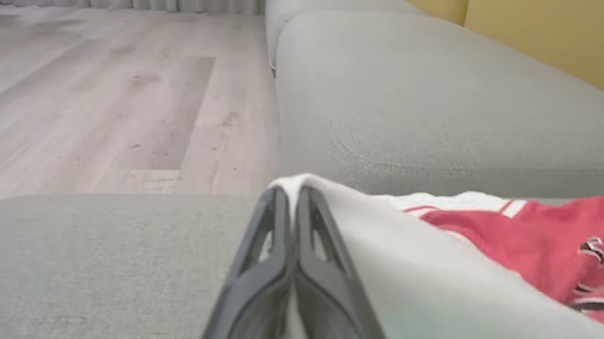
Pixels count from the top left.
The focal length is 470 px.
- the surface at (103, 90) distance from the surface at (103, 8): 1.95 meters.
- closer to viewer the surface at (196, 252) vs the surface at (432, 26): The surface at (196, 252).
- estimated 3D distance, the surface at (517, 237) to the surface at (196, 252): 0.20 meters.
- the surface at (340, 52) camera distance: 0.94 meters.
